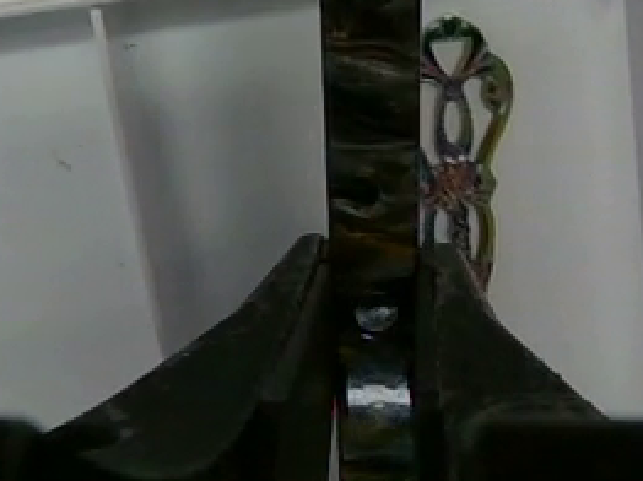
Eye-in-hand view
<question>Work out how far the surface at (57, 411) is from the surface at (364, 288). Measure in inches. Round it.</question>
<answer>Roughly 4 inches.</answer>
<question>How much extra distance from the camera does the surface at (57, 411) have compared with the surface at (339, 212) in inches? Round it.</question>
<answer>The surface at (57, 411) is 3 inches farther back.</answer>
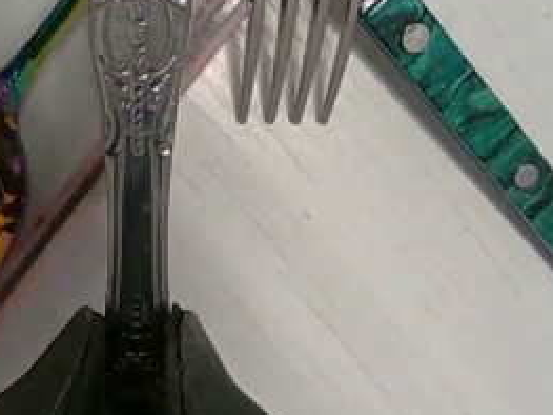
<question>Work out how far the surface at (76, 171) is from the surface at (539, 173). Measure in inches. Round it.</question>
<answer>Roughly 4 inches.</answer>
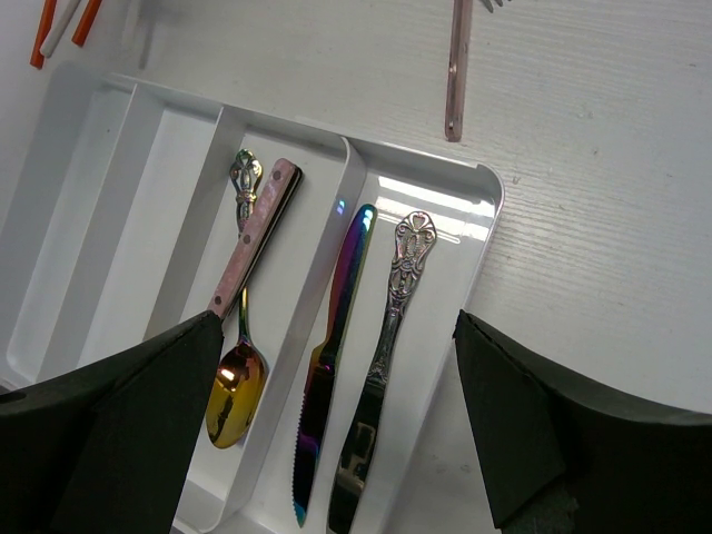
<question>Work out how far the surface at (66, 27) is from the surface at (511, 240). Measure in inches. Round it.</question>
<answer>Roughly 17 inches.</answer>
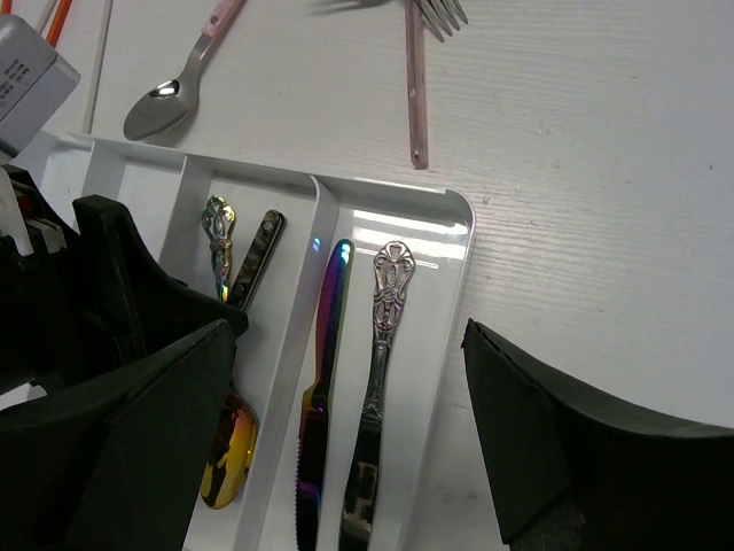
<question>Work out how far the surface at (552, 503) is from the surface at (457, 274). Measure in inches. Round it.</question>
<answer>Roughly 8 inches.</answer>
